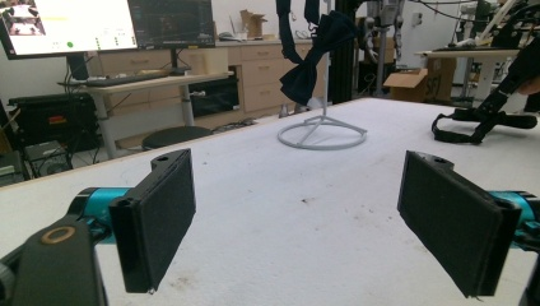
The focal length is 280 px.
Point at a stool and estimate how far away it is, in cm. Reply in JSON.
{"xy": [170, 137], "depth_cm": 121.8}
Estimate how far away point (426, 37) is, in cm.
424.5
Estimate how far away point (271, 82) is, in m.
3.157
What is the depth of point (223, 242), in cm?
20.3
